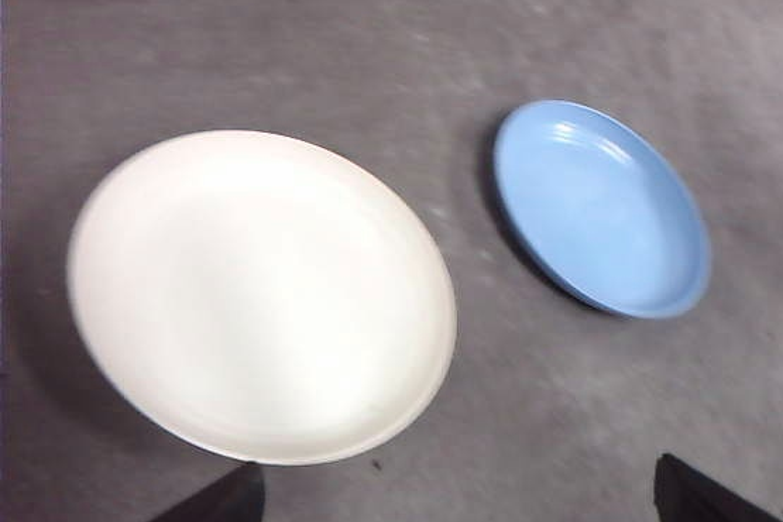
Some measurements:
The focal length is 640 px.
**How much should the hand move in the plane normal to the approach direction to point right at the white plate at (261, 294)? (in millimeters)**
117 millimeters to the left, then 43 millimeters down

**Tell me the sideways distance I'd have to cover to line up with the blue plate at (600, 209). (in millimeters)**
115 millimeters to the right

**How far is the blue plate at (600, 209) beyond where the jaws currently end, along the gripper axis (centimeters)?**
43.2 centimeters

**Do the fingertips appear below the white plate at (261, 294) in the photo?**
yes

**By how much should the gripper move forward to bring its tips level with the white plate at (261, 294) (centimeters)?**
24.7 centimeters

